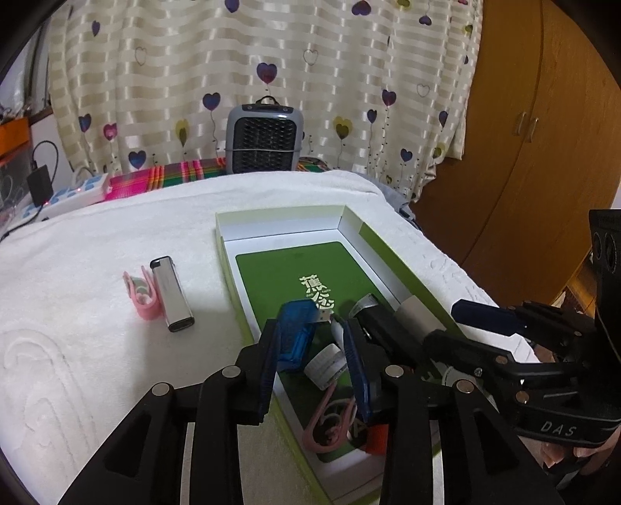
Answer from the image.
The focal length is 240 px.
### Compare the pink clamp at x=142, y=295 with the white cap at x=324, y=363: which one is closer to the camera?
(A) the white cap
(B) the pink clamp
A

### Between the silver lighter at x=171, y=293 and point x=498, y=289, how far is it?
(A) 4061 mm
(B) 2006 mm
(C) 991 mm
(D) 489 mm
C

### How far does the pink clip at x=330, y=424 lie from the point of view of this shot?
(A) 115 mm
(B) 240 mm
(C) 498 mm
A

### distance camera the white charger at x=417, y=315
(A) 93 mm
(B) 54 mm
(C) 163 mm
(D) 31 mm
C

